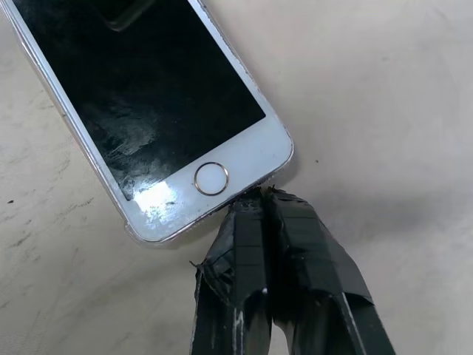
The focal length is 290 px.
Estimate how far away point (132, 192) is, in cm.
9.1
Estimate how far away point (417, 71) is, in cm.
11.0
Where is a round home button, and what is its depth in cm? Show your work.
Pixel: (211, 179)
Endpoints: (194, 178), (228, 178)
Apparent span = 228 - 194 = 34 px
Actual span ≈ 1.0 cm
Distance from the camera = focal length · actual span / apparent span = 290 · 1.0 / 34 = 8.5 cm
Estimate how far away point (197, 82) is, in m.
0.10
